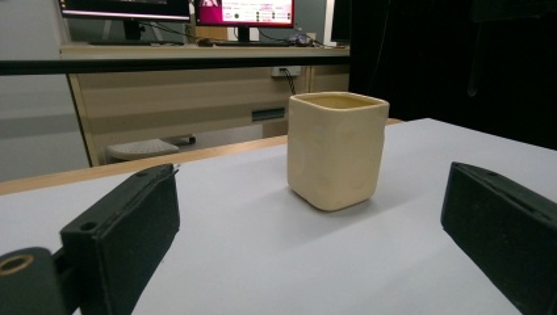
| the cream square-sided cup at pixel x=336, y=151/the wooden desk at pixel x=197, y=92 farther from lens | the wooden desk |
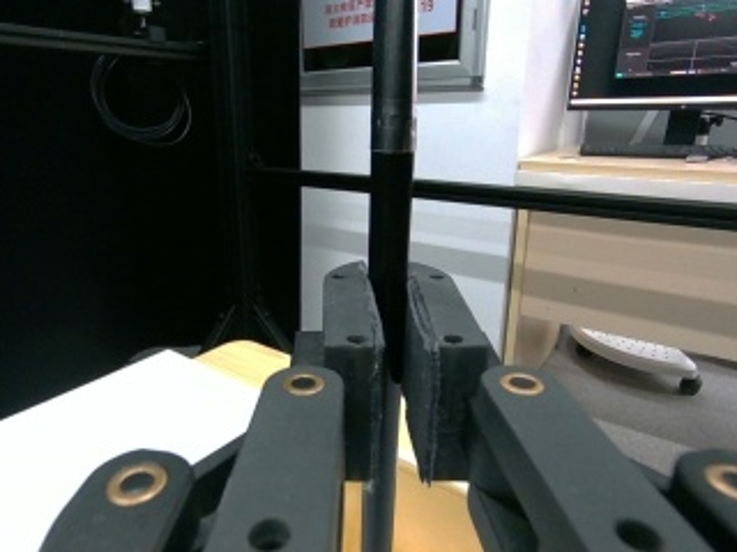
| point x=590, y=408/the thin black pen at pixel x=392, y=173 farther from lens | point x=590, y=408 |
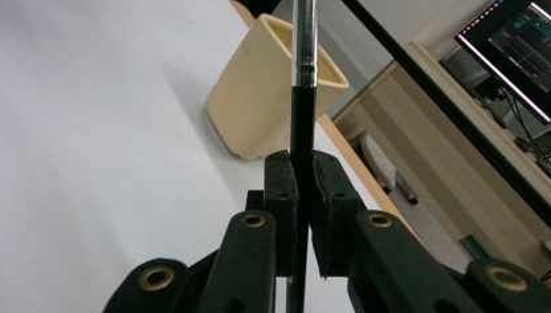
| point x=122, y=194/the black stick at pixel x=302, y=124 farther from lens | point x=122, y=194 |
